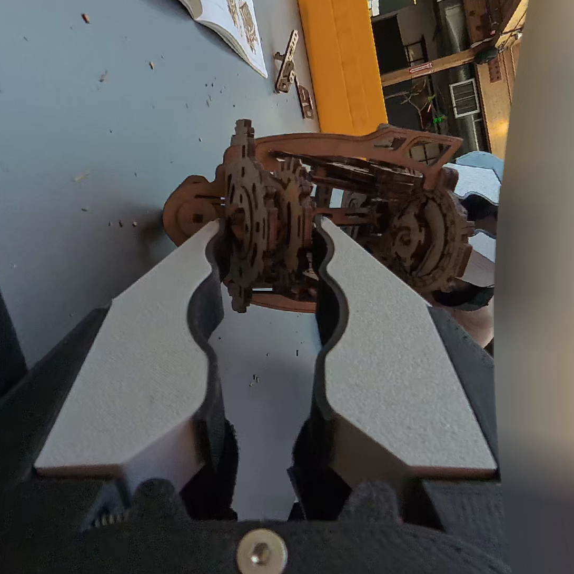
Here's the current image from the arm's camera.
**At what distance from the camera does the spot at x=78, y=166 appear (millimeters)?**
131 millimeters.

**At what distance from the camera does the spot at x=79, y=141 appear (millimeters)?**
132 millimeters.

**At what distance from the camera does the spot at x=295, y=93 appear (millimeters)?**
507 millimeters.

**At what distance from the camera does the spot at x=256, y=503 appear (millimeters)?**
229 millimeters.

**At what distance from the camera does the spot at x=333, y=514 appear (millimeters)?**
203 millimeters.

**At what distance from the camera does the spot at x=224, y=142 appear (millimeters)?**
257 millimeters.

